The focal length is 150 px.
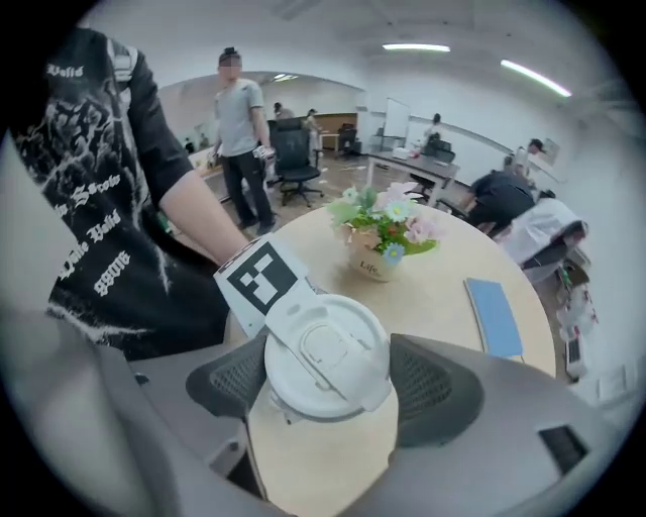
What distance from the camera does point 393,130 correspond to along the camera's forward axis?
9.771 feet

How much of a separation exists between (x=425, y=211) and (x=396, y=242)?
1.663ft

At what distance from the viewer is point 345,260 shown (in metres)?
0.398

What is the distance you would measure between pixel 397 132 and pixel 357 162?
1367 mm

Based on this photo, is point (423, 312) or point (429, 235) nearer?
point (429, 235)

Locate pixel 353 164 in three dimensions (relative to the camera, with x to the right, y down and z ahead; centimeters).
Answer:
(76.6, -270.1, 378.9)

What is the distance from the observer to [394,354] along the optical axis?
0.317ft

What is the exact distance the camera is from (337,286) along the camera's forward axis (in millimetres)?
344

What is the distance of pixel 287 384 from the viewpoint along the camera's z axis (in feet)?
0.263

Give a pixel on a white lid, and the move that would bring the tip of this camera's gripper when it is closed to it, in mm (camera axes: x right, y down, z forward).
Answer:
(325, 348), offset (7, 0, -22)

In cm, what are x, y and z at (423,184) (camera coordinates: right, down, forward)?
(151.5, -120.1, 199.8)

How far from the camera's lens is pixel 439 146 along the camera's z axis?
1831 mm

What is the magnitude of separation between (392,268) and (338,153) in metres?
5.409

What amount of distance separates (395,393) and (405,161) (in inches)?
69.62

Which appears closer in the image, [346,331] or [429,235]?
[346,331]

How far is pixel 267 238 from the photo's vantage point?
13.8 centimetres

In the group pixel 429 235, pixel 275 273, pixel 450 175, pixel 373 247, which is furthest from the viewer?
pixel 450 175

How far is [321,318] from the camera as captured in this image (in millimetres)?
96
